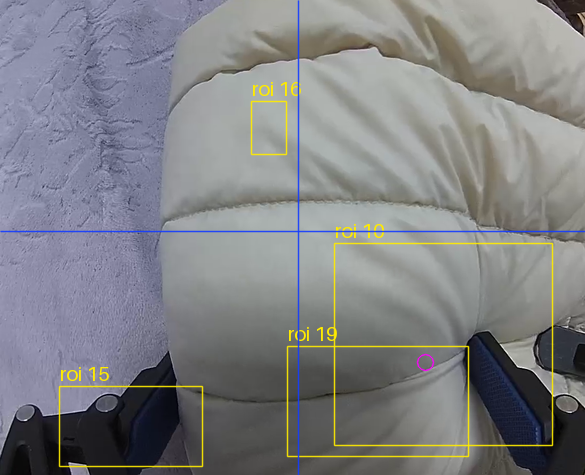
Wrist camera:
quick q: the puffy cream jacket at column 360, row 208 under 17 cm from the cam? Yep.
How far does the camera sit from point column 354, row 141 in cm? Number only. 7.8
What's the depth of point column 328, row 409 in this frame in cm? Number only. 8.0
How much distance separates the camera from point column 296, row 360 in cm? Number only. 7.6
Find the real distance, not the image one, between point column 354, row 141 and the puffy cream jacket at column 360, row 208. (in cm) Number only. 1.7
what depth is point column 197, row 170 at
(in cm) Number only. 8.4
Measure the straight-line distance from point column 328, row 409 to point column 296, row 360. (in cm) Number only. 1.9
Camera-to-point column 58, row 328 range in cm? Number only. 13.6
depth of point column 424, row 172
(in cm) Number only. 8.1
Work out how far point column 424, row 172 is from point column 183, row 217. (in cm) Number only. 6.6
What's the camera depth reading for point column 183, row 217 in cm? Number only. 8.6
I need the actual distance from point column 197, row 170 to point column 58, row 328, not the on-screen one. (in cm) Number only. 12.8
